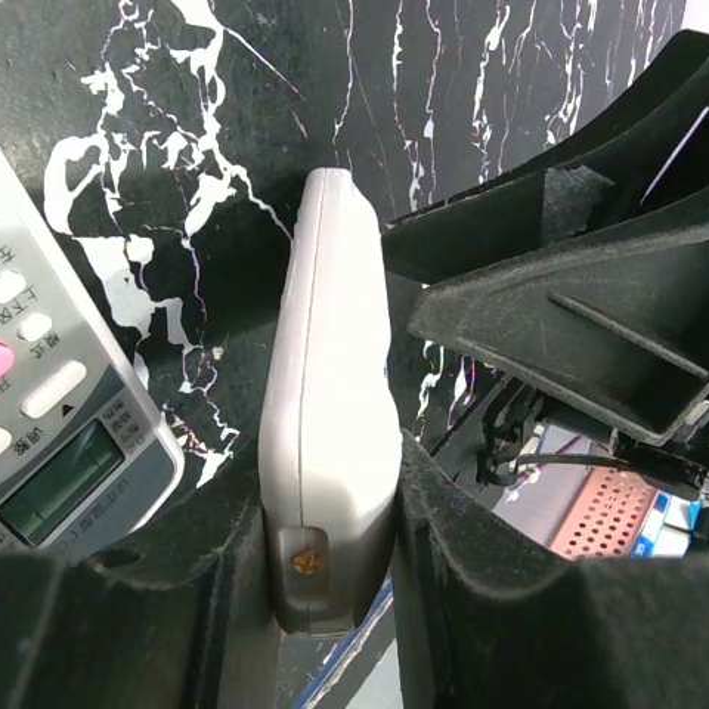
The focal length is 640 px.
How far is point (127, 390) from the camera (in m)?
0.14
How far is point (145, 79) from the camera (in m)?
0.14
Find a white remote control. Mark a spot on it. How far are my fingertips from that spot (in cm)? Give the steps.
Where the fingertips would meet: pixel (337, 437), depth ≈ 14.9 cm
White remote control: pixel (330, 439), depth ≈ 9.0 cm
Forward = object depth − fingertip depth = 9.0 − 14.9 = -5.9 cm
Right of the fingertips ≈ 0.0 cm
Down from the fingertips ≈ -0.7 cm
Straight-line distance = √(forward² + right² + down²) = √((-5.9)² + 0.0² + (-0.7)²) = 5.9 cm
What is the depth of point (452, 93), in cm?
24.8
